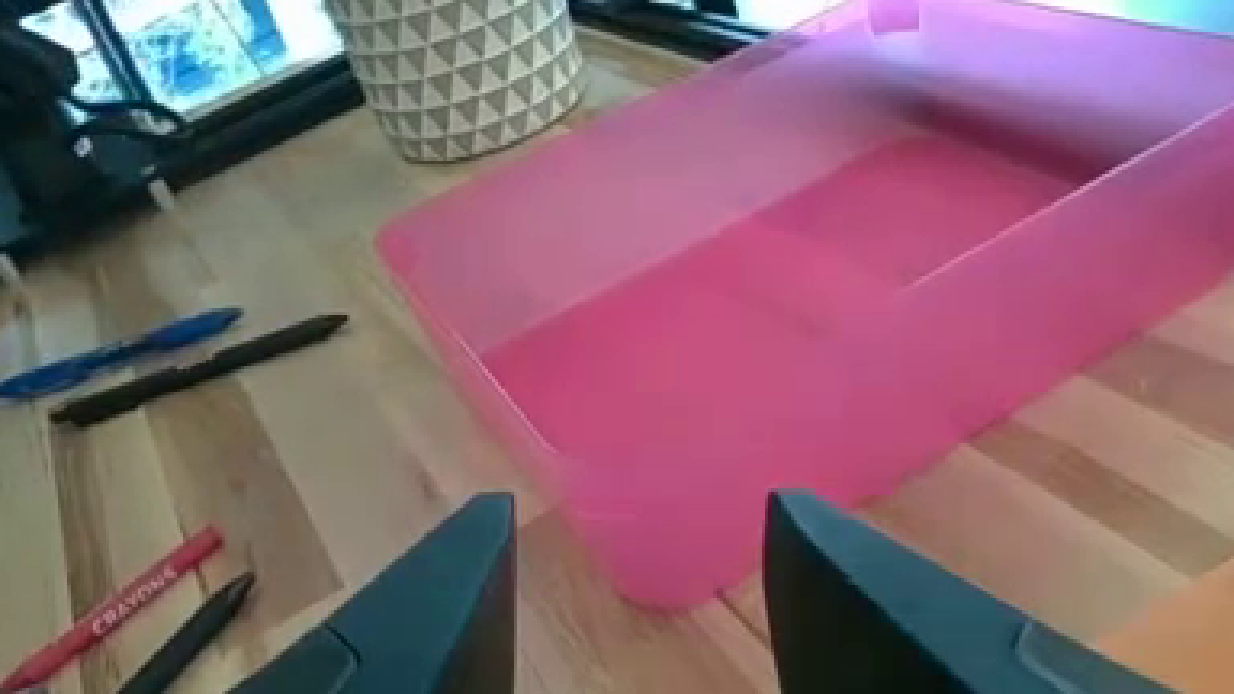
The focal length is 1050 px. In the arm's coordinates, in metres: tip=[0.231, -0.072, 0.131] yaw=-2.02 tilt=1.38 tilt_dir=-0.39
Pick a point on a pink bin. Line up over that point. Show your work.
Pink bin: at (888, 258)
Spot straight below the gripper: below the picture
Gap right in the picture ≈ 0.082 m
Gap up in the picture ≈ 0.281 m
Picture right, in the arm's axes = (cos(yaw), sin(yaw)) = (cos(-2.02), sin(-2.02)) = (-0.434, -0.901)
Picture up, in the arm's axes = (-sin(yaw), cos(yaw)) = (0.901, -0.434)
Move = gap right × picture right + gap up × picture up = 0.082 × (-0.434, -0.901) + 0.281 × (0.901, -0.434) = (0.218, -0.196) m
Target = tip + move = (0.231, -0.072) + (0.218, -0.196) = (0.449, -0.268) m
Length of the move = √(0.218² + (-0.196)²) = 0.293 m
Already lined up (within 0.02 m)? 0.293 ≥ 0.02, so no
